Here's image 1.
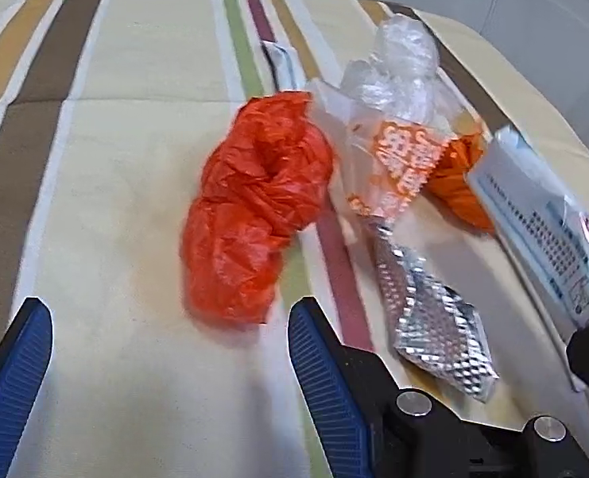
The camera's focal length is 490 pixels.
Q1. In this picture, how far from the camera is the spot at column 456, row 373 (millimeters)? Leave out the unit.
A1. 159

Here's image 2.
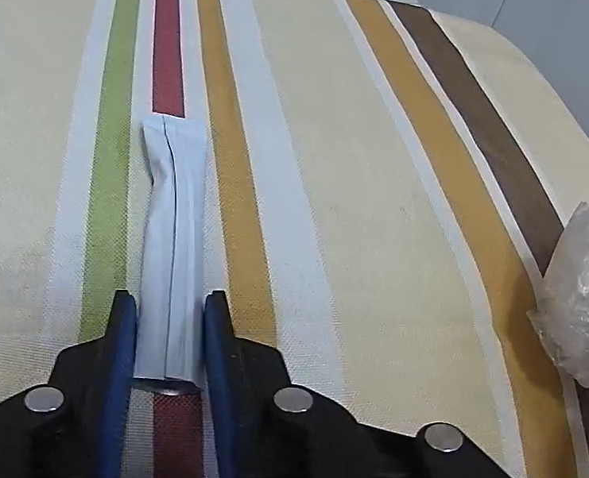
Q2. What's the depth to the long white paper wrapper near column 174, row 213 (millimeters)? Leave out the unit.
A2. 140

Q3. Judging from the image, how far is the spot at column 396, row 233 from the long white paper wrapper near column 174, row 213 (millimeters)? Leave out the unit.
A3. 75

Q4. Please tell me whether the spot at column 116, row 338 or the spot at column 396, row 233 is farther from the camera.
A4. spot at column 396, row 233

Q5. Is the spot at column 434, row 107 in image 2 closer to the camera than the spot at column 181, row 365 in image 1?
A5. No.

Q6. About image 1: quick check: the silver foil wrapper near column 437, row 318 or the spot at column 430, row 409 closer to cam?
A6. spot at column 430, row 409

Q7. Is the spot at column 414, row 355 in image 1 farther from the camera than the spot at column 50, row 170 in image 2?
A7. Yes.

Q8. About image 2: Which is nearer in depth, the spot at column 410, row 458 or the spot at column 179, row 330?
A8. spot at column 410, row 458

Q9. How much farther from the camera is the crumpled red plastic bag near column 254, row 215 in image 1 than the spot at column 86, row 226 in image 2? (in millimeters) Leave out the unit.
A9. 26

